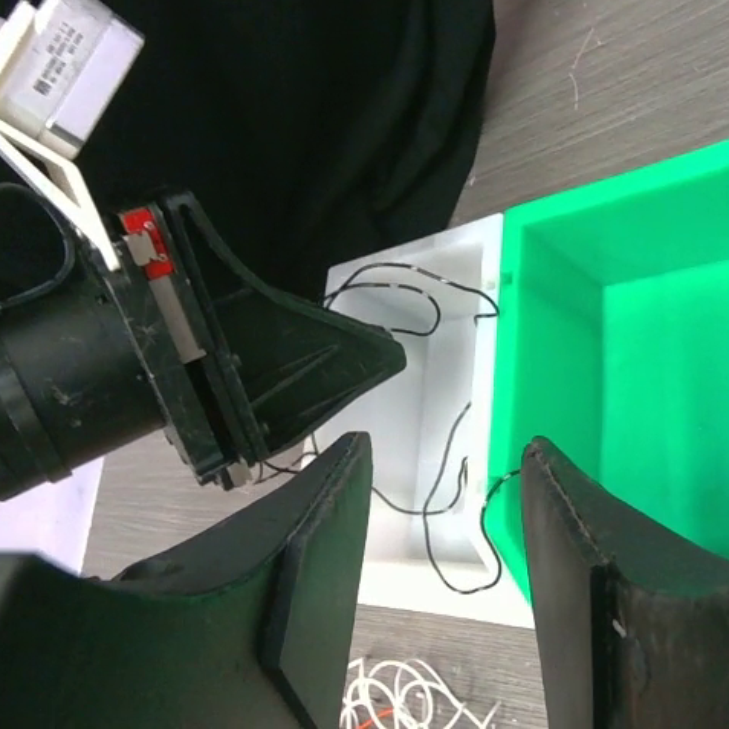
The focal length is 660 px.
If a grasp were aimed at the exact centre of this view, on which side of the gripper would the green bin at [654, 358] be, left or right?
right
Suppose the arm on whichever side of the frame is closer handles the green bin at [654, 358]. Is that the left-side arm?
no
